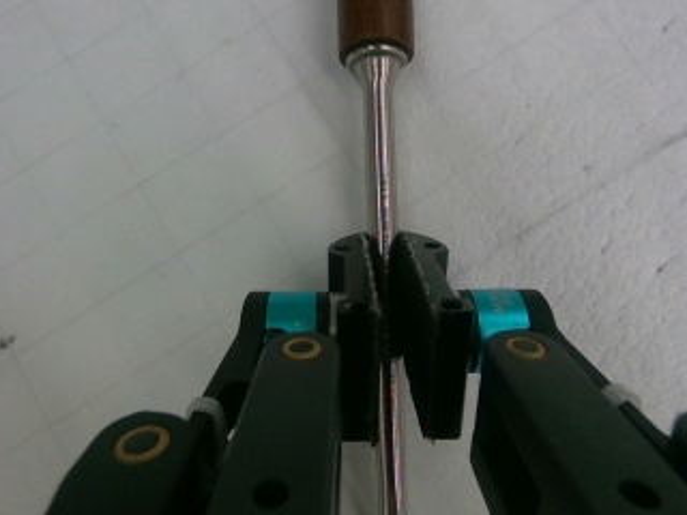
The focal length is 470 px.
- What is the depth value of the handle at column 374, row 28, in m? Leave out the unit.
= 0.090
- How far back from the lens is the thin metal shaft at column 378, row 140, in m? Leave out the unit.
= 0.098
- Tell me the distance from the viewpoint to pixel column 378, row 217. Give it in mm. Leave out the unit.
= 100
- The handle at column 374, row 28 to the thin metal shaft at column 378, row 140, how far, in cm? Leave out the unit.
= 2.1
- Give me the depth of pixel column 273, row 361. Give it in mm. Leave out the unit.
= 64
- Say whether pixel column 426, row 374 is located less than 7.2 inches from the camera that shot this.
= yes
